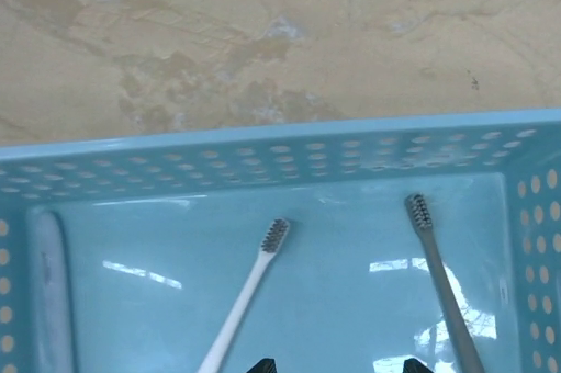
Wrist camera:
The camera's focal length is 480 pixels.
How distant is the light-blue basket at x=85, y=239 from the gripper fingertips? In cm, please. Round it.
approximately 19 cm

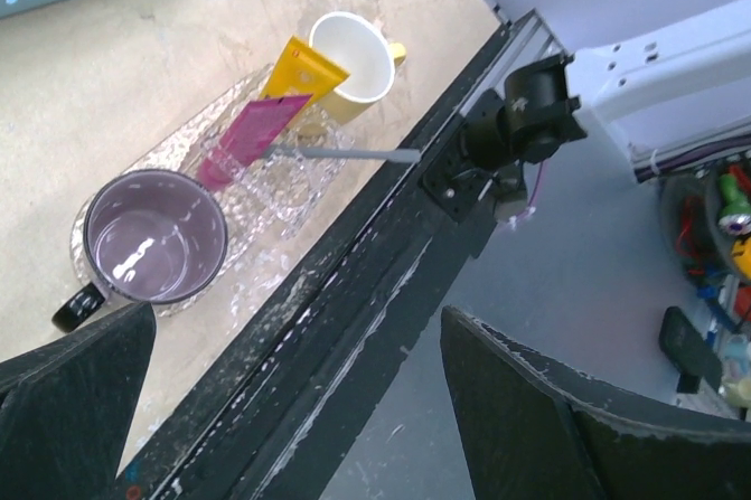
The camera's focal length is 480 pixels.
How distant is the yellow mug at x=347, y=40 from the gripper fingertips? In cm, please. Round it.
approximately 34 cm

